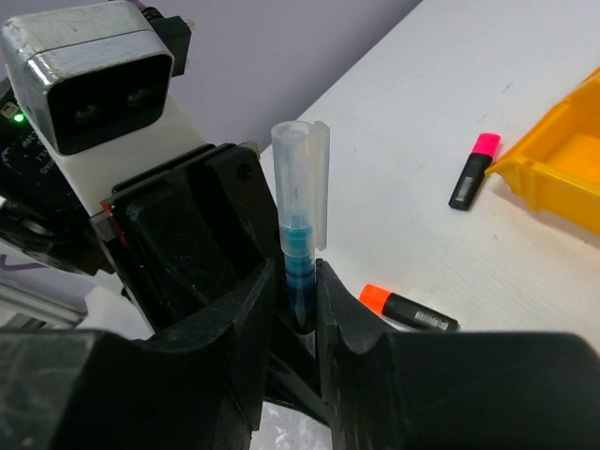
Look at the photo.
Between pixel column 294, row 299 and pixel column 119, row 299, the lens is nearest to pixel column 294, row 299.
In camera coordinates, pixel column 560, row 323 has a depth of 0.318 m.
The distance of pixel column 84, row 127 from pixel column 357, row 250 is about 0.373 m.
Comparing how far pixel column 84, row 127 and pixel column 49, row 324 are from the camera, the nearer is pixel column 84, row 127.
